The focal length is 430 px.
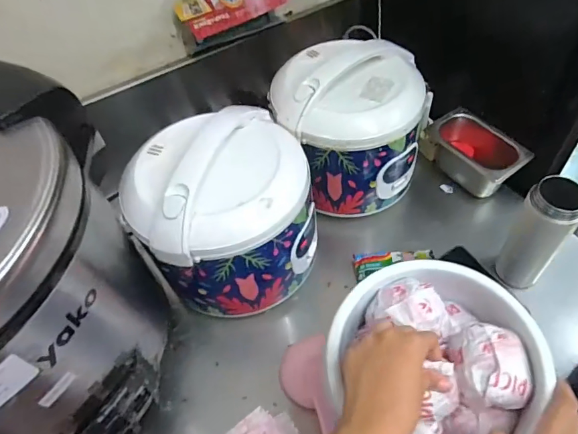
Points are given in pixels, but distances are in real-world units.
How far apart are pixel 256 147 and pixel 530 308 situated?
0.516 metres

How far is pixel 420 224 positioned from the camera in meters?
0.832

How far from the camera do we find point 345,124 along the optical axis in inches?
27.42

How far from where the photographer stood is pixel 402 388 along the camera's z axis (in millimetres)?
331

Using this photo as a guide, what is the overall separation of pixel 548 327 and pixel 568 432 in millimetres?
383

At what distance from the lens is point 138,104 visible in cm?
88.8

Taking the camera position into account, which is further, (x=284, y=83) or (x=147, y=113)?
(x=147, y=113)

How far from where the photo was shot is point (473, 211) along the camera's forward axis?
791 mm

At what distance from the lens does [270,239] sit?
0.546 meters

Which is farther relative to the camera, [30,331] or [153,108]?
[153,108]

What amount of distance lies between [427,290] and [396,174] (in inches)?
11.95

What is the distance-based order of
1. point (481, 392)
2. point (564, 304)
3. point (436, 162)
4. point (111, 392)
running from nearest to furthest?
1. point (481, 392)
2. point (111, 392)
3. point (564, 304)
4. point (436, 162)

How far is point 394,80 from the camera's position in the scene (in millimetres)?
670

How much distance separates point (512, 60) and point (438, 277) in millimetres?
455

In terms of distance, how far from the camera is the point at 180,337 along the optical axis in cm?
68.3

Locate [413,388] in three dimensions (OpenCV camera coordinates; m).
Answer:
(0.102, 0.139, 0.336)

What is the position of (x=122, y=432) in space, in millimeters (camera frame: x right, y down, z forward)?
(-201, 263, 550)

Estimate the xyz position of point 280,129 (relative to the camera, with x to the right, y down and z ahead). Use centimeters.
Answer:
(-1.0, -12.6, 62.2)

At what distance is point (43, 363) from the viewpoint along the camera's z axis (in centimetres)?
42.0

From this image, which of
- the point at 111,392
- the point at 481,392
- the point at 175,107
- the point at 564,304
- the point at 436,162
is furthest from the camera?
the point at 175,107

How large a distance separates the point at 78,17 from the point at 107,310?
441 millimetres

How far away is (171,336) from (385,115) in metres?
0.489
